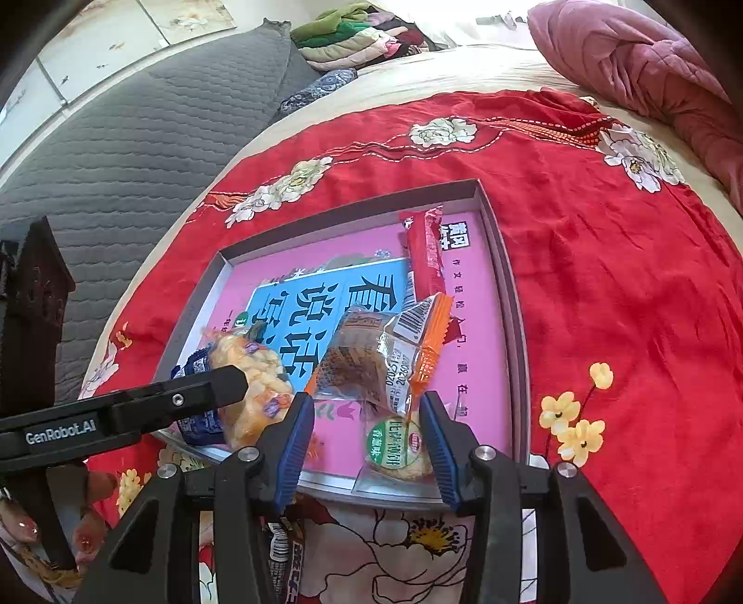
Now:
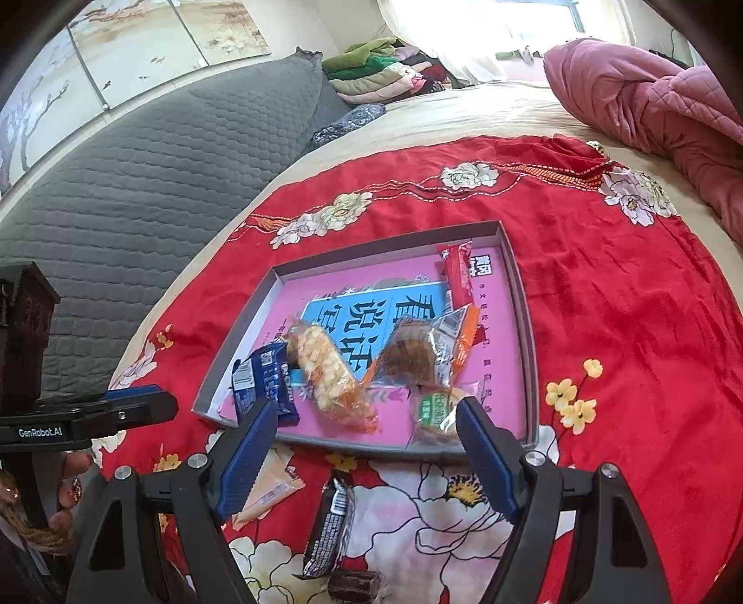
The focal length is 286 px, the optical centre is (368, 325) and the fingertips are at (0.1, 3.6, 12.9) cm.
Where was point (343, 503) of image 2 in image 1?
[284, 548]
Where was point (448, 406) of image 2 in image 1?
[407, 439]
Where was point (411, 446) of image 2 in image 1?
[361, 483]
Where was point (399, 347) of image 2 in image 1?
[343, 354]
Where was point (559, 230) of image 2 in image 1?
[554, 191]
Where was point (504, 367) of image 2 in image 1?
[484, 375]
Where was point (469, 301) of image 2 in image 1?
[437, 286]
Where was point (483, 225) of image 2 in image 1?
[458, 185]
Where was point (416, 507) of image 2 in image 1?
[372, 551]
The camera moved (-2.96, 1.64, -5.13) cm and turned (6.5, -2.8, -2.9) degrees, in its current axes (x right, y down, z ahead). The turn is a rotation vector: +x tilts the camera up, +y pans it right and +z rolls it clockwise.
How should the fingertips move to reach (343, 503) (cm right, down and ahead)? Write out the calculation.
Match in image 1: (284, 548)
Lens distortion: too large to triangulate
Depth ≈ 14.8 cm
Right of the camera ≈ -1.5 cm
Down from the camera ≈ 10.7 cm
Offset = (right, down, depth) - fingertips = (-1.5, 10.7, 14.8) - (0.1, 3.6, 12.9) = (-1.6, 7.1, 1.9) cm
Between the fingers? no
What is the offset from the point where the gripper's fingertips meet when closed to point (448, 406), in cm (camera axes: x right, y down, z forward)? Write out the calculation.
Match in image 1: (407, 439)
Lens distortion: small
With the camera's turn undone = (407, 439) rotated by (-6.5, 2.8, 2.9) degrees = (417, 482)
Parallax in y = 482 - 406 = 76 px
Pixels from centre = 482 - 325 = 157 px
Depth = (focal length × move down - pixels from centre × move ahead) / parallax = (286 × 1.64 - 157 × (-5.13)) / 76 = (469.04 - (-805.41)) / 76 = 1274.45 / 76 = 16.8 cm
Right of the camera ≈ 5.0 cm
Down from the camera ≈ 5.0 cm
Offset = (right, down, depth) - fingertips = (5.0, 5.0, 16.8) - (0.1, 3.6, 12.9) = (4.9, 1.4, 3.9) cm
Between the fingers? no
